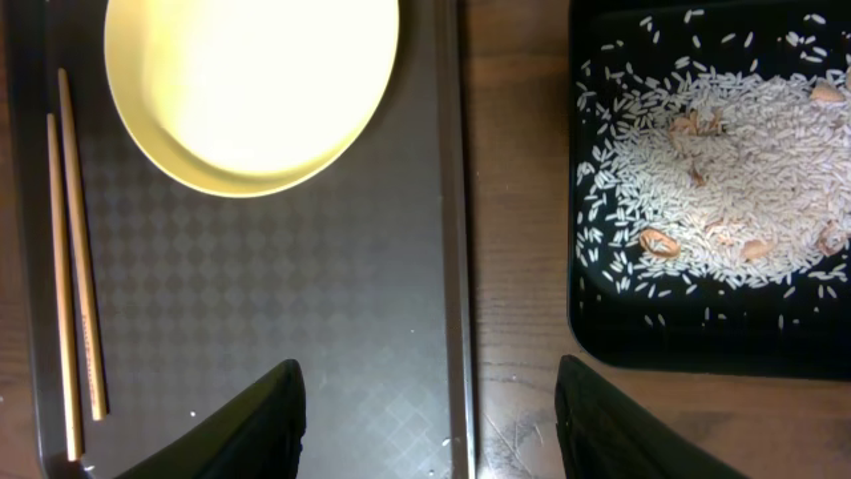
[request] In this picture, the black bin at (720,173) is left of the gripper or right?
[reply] Aligning the TCP with the black bin at (720,173) requires a shift to the right.
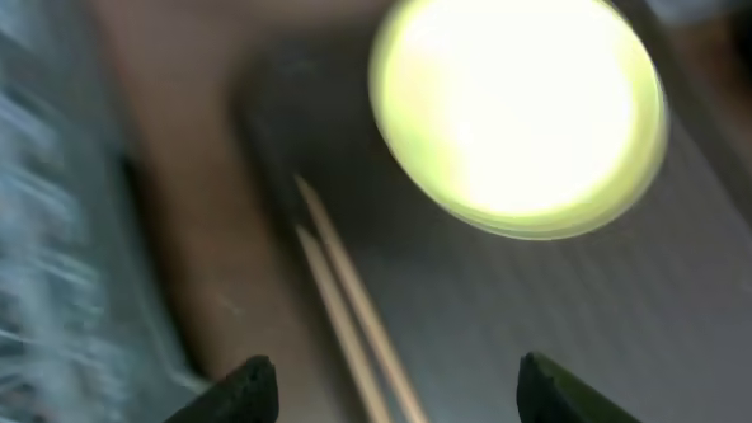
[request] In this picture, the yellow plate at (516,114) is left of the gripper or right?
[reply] Aligning the TCP with the yellow plate at (516,114) requires a shift to the right.
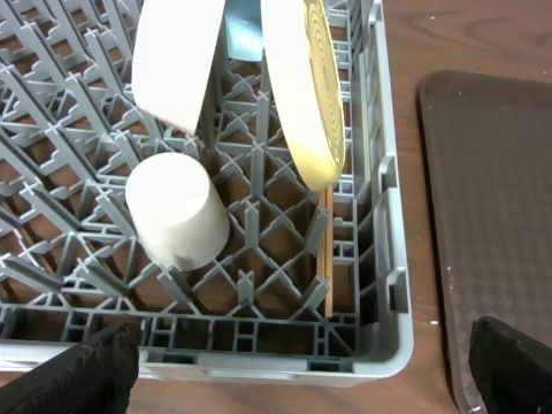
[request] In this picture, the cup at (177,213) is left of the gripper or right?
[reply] Aligning the TCP with the cup at (177,213) requires a shift to the left.
